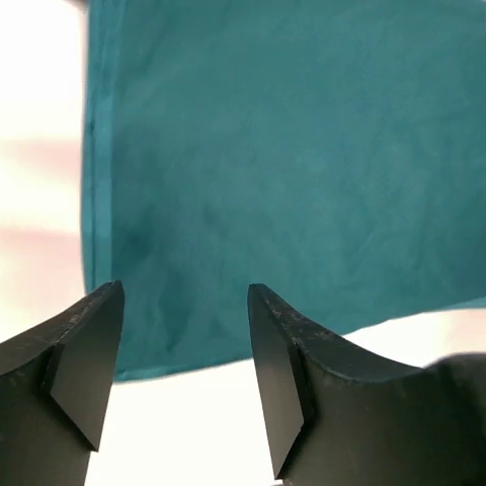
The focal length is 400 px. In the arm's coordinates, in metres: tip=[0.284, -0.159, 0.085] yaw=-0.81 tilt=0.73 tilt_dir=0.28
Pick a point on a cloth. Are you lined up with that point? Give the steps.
Cloth: at (320, 151)
Where the gripper would land, going straight down: (136, 245)
Error right in the picture ~ 0.119 m
Error up in the picture ~ 0.048 m
Picture right, in the arm's axes = (cos(yaw), sin(yaw)) = (cos(-0.81), sin(-0.81)) = (0.689, -0.724)
Picture up, in the arm's axes = (-sin(yaw), cos(yaw)) = (0.724, 0.689)
Move = error right * picture right + error up * picture up = 0.119 * (0.689, -0.724) + 0.048 * (0.724, 0.689) = (0.117, -0.053) m
Goal = tip + move = (0.284, -0.159) + (0.117, -0.053) = (0.401, -0.212) m
Distance to move = sqrt(0.117**2 + (-0.053)**2) = 0.128 m
Lined up (within 0.02 m)? 0.128 >= 0.02, so no
